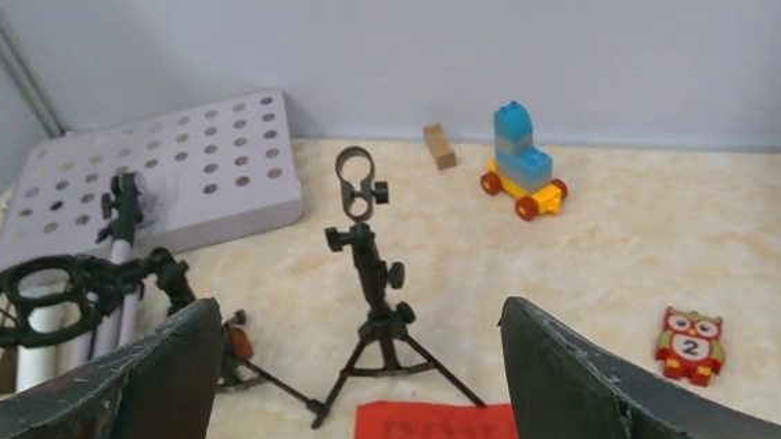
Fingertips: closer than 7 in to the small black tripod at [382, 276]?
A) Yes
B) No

B) No

